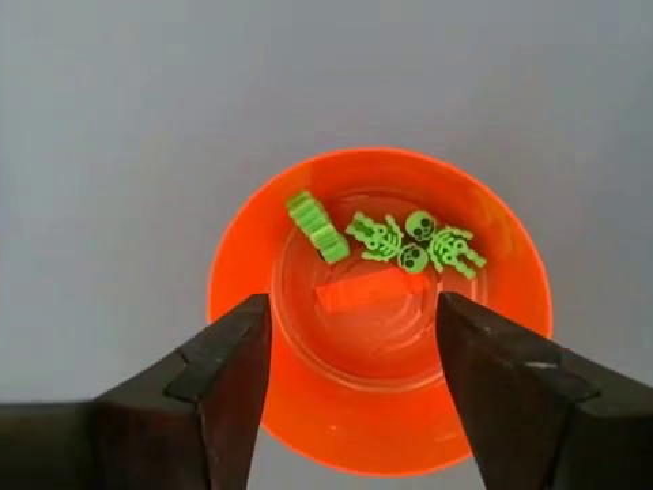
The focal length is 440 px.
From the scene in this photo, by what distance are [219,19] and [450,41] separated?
0.098 m

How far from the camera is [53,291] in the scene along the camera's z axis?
225 mm

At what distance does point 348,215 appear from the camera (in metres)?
0.185

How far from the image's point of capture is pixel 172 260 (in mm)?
210

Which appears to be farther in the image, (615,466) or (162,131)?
(162,131)

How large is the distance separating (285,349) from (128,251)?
3.59 inches

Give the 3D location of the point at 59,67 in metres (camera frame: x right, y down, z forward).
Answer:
(-0.129, -0.086, 0.207)

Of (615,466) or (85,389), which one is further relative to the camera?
(85,389)

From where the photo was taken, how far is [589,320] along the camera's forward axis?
181 mm

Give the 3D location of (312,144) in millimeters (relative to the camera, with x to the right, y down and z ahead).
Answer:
(-6, -43, 190)

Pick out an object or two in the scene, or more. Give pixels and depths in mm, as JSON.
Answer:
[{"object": "round red bowl", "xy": [518, 294], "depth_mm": 156}]

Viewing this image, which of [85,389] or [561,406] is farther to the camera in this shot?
[85,389]

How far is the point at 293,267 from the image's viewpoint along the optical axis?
198mm

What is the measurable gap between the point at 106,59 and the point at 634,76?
0.725 feet

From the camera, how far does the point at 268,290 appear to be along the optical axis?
0.195 m

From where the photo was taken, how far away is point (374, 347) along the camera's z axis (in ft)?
0.652

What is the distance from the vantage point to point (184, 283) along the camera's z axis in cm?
21.1

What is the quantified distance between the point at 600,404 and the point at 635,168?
0.481 ft
